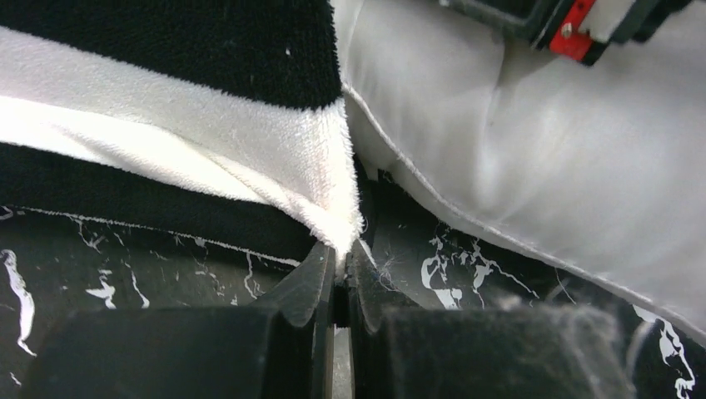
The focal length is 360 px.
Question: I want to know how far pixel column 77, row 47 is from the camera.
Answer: Around 5.0 in.

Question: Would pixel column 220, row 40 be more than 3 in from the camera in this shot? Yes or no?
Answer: Yes.

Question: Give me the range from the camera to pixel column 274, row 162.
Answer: Around 5.4 in.

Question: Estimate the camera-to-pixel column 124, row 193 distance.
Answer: Around 6.4 in.

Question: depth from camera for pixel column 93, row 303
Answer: Around 7.7 in.

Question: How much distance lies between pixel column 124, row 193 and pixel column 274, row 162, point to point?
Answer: Around 3.0 in.

